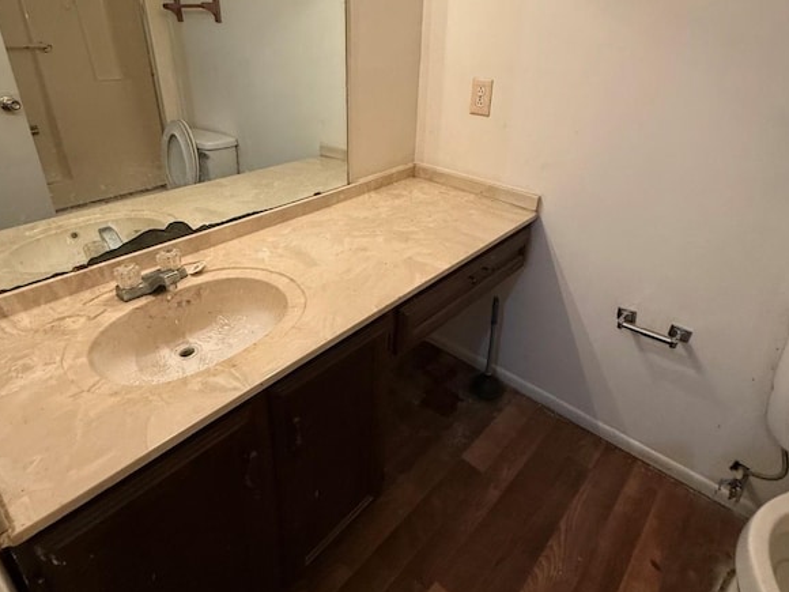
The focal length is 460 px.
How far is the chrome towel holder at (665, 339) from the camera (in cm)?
137.8
